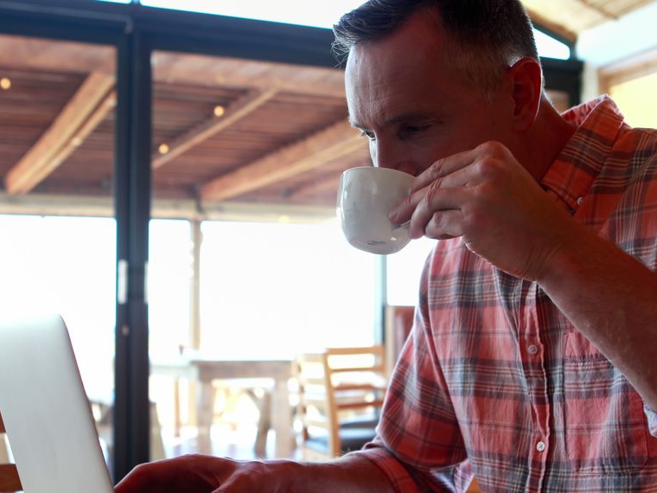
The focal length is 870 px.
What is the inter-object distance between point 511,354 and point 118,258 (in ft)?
8.01

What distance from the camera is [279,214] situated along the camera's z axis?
3.84 m

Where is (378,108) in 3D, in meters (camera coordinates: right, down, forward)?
(0.06, -0.16, 1.03)

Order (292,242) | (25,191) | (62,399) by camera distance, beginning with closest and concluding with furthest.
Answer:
(62,399)
(25,191)
(292,242)

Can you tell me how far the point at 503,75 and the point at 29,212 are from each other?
253 cm

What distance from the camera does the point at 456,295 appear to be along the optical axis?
1.24 meters

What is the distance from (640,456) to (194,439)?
2.88 metres

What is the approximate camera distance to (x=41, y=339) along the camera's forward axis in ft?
2.04

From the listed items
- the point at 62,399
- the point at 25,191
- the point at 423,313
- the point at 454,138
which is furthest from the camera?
the point at 25,191

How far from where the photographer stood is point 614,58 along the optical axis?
14.1 ft

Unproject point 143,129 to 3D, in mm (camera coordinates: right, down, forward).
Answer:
(-717, -455, 3394)

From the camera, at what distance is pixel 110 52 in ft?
11.2

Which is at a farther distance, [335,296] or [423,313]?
[335,296]

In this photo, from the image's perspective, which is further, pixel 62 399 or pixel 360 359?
pixel 360 359

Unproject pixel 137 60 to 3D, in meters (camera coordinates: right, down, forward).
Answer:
(-0.75, -0.73, 3.41)

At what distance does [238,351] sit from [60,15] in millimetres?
1558

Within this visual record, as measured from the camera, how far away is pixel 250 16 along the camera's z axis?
3.60m

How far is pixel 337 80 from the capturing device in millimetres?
3832

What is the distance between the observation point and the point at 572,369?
3.40 feet

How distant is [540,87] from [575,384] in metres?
0.38

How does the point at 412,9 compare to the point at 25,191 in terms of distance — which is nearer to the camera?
the point at 412,9

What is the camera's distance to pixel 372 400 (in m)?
4.38

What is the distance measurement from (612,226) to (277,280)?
114 inches
